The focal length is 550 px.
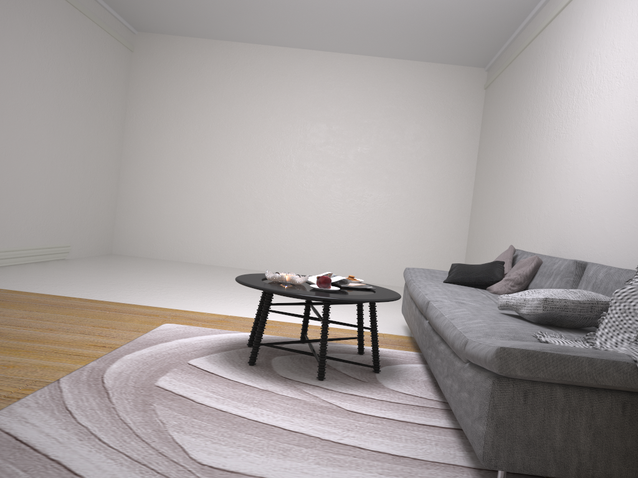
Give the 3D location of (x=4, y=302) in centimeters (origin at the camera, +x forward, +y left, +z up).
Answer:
(381, 233, -44)

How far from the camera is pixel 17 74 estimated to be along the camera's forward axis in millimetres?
5401

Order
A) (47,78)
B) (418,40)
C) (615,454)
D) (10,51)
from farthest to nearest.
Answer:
(418,40) > (47,78) > (10,51) > (615,454)

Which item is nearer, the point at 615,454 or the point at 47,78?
the point at 615,454

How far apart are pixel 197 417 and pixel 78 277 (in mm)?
3899

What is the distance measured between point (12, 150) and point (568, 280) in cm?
522

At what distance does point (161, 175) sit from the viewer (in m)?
7.95

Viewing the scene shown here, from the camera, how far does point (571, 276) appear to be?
3175 millimetres

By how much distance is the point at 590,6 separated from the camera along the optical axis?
14.0 ft

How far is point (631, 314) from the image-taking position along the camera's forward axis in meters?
2.07

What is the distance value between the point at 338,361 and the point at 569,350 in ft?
5.57

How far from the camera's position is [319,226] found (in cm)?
792

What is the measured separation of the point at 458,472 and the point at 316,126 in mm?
6511

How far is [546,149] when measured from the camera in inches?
194

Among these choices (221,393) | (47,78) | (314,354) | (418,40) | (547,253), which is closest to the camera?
(221,393)

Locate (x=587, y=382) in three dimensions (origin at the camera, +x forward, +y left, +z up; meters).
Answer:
(1.64, -0.73, -0.42)

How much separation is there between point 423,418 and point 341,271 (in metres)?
5.57

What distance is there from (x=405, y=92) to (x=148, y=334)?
5.64 meters

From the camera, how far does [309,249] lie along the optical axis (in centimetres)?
794

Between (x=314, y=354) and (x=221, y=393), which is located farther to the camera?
(x=314, y=354)

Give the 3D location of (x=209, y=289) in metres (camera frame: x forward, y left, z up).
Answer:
(5.60, 1.34, -0.50)

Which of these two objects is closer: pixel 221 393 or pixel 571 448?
pixel 571 448

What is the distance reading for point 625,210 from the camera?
335 centimetres
